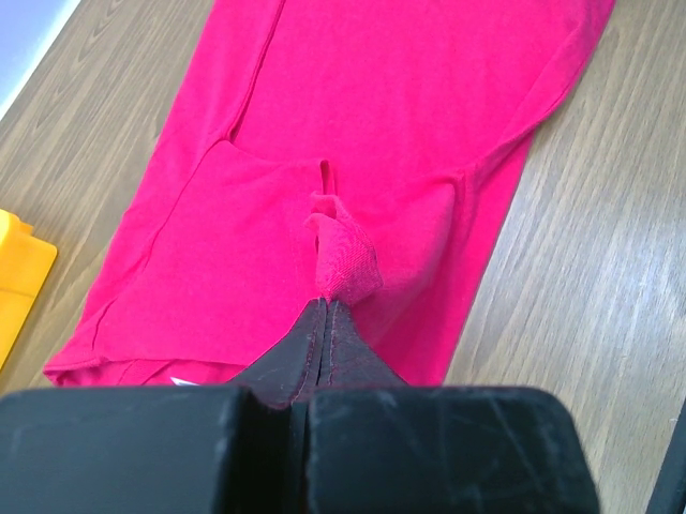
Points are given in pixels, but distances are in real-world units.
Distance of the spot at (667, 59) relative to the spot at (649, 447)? 26 cm.
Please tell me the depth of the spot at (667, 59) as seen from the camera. 29 cm.
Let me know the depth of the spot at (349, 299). 15 cm.
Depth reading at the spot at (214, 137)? 37 cm.
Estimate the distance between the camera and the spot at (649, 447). 23 cm.
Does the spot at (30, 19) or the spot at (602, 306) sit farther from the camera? The spot at (30, 19).
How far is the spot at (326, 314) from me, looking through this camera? 13 cm.
